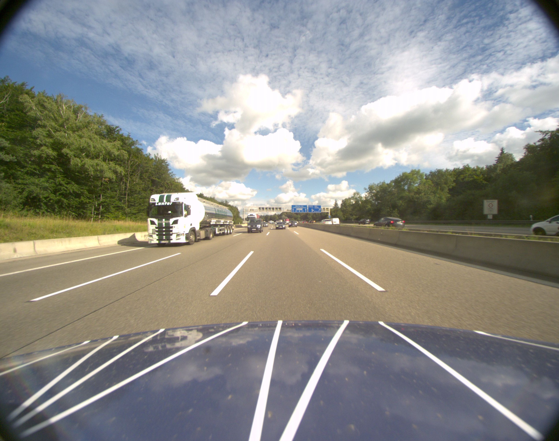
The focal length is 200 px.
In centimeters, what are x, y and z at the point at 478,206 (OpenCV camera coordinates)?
(3245, -268, 3212)

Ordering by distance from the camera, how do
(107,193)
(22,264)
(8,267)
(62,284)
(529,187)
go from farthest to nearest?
(107,193)
(529,187)
(22,264)
(8,267)
(62,284)

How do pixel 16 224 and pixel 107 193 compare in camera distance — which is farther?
pixel 107 193

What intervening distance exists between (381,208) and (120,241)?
209 ft

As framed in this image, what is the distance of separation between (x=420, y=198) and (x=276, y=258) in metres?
50.1

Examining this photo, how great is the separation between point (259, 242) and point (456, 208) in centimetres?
4147

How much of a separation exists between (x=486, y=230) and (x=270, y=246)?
22.8m

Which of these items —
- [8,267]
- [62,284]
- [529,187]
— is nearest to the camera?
[62,284]

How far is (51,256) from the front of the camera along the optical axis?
10.4 meters

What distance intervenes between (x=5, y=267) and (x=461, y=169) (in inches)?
3838

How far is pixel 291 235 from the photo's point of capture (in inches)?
812

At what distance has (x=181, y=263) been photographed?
27.0 feet

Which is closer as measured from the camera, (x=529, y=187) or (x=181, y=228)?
(x=181, y=228)

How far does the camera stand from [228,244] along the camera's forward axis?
14324 mm

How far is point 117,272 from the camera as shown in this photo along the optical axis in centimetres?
699

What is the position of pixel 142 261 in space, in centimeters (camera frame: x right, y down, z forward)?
(-626, 177, 887)

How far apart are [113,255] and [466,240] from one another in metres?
16.1

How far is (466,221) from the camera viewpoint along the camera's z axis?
28694 millimetres

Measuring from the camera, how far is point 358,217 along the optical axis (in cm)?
7866

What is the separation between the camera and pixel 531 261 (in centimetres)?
510

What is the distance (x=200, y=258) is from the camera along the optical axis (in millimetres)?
9075

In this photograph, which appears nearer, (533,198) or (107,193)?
(533,198)

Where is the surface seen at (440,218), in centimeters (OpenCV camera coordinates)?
(3223, -87, 3957)
